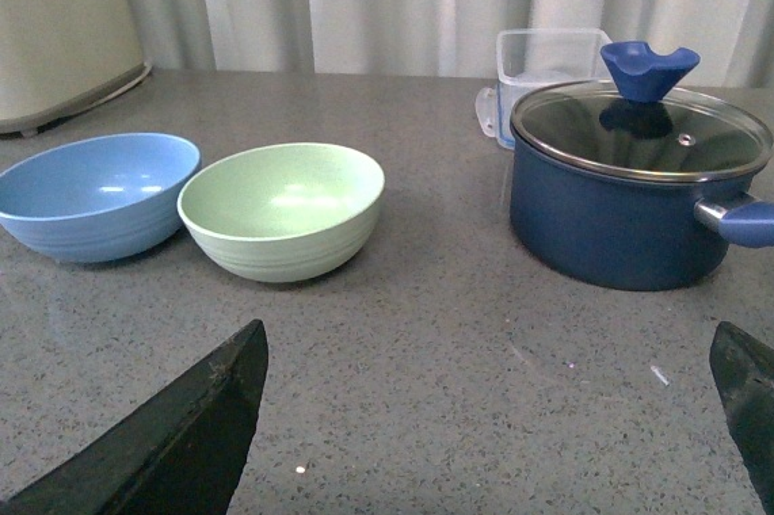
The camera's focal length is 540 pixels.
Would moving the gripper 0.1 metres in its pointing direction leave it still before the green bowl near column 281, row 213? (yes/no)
yes
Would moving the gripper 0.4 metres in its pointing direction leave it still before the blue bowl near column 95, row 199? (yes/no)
no
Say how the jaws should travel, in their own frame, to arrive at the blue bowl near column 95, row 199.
It's 11.1 inches to the left, 5.4 inches down and 11.9 inches forward.
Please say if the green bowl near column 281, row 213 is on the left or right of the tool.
It's left for the green bowl near column 281, row 213.
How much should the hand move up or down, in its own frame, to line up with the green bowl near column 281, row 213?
Go 5.6 inches down.
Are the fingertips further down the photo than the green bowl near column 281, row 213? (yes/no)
Yes.
